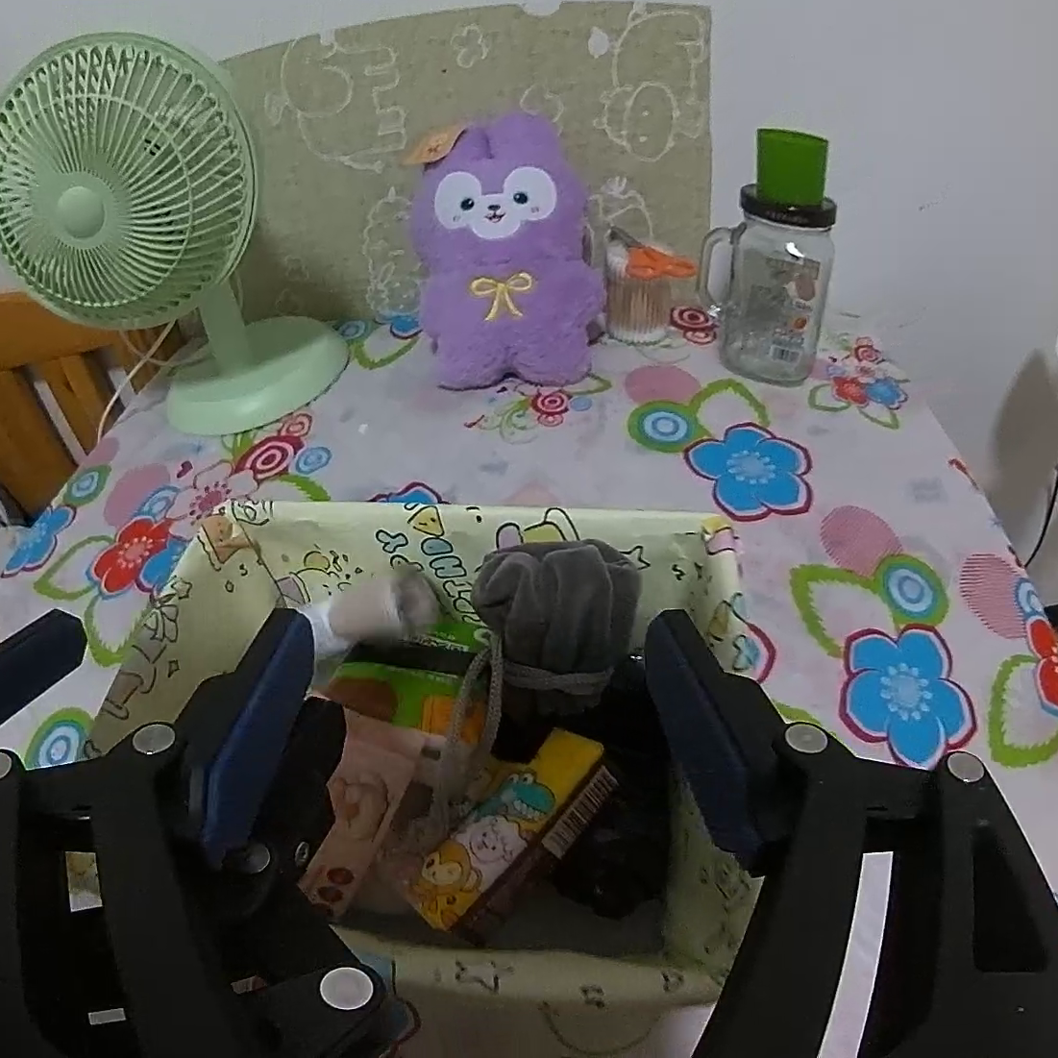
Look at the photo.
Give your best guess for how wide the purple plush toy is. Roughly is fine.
Just about 120 mm.
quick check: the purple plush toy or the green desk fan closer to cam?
The green desk fan is in front.
